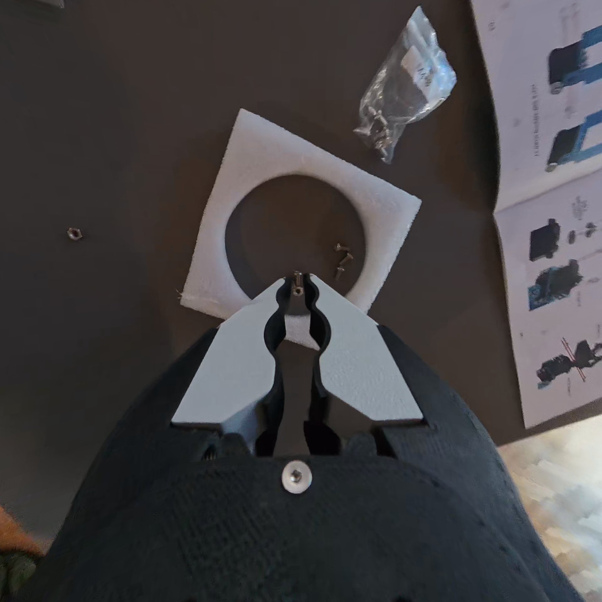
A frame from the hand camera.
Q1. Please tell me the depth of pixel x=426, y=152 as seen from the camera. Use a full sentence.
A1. Seen from the camera, pixel x=426, y=152 lies at a depth of 0.161 m.

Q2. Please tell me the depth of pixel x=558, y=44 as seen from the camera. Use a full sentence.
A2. Seen from the camera, pixel x=558, y=44 lies at a depth of 0.143 m.

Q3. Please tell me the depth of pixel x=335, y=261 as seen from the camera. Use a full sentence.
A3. Seen from the camera, pixel x=335, y=261 lies at a depth of 0.175 m.

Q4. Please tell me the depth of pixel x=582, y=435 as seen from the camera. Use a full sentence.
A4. Seen from the camera, pixel x=582, y=435 lies at a depth of 1.806 m.

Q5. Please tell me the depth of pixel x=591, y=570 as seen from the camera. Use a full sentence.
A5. Seen from the camera, pixel x=591, y=570 lies at a depth of 2.366 m.

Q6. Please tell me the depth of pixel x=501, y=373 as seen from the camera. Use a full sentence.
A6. Seen from the camera, pixel x=501, y=373 lies at a depth of 0.220 m.

